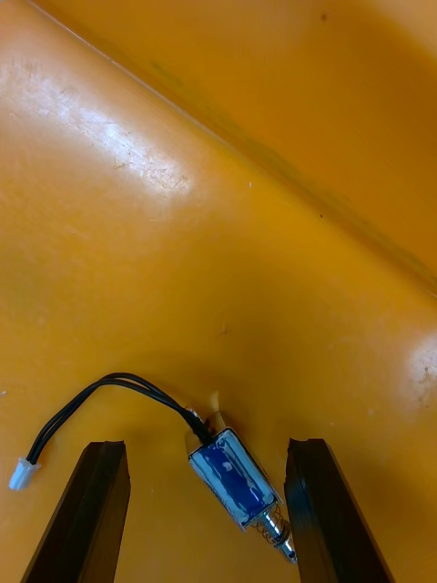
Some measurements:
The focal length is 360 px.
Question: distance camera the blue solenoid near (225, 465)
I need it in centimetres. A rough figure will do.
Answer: Around 10 centimetres.

